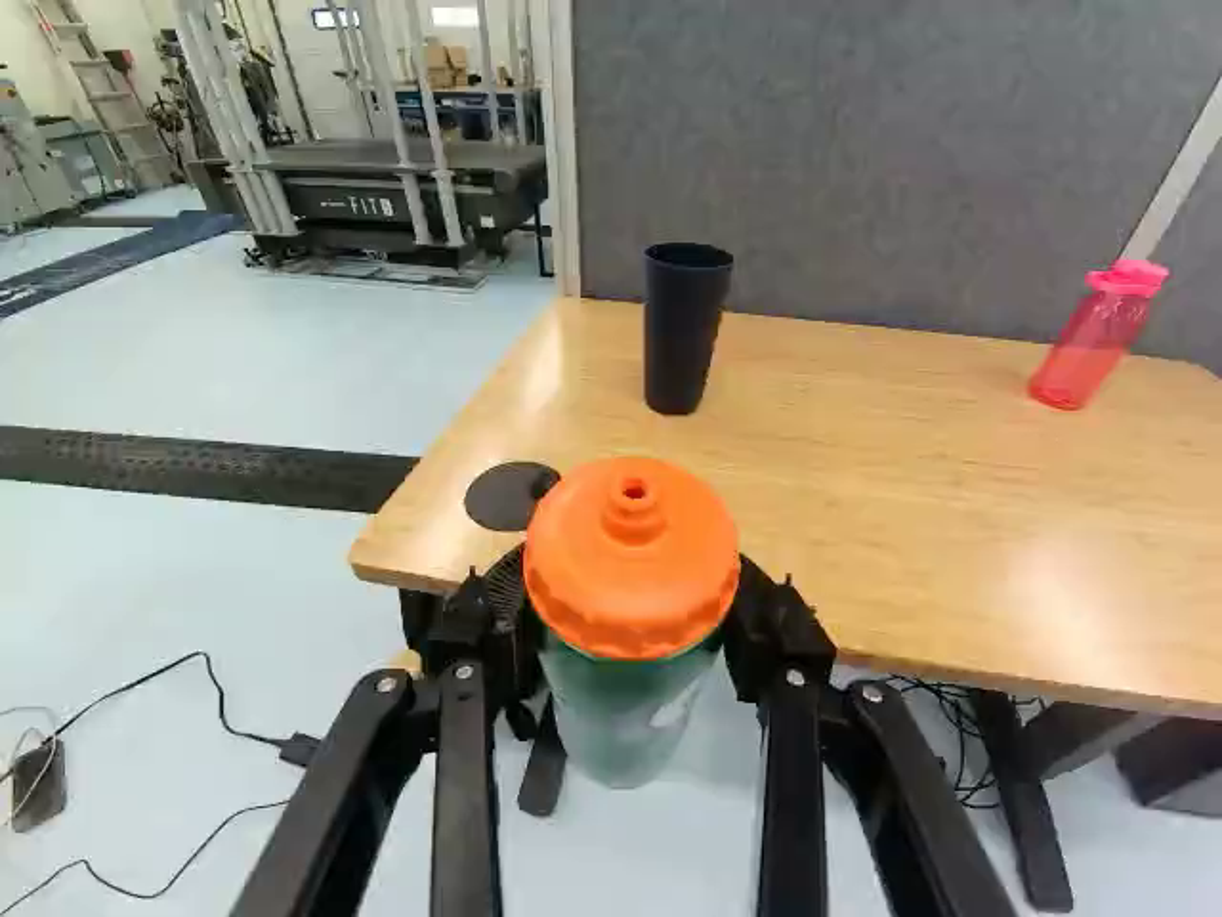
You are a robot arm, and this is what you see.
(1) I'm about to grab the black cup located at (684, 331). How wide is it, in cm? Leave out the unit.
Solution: 7.5
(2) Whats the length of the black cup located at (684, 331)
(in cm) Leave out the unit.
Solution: 18.1
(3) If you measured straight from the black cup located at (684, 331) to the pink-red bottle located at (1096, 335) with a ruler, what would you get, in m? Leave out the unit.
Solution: 0.492
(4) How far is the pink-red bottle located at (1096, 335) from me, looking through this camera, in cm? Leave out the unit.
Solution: 51.5
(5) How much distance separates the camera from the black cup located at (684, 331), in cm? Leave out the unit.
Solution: 46.5
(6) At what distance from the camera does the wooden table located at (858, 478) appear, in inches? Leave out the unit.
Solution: 18.4
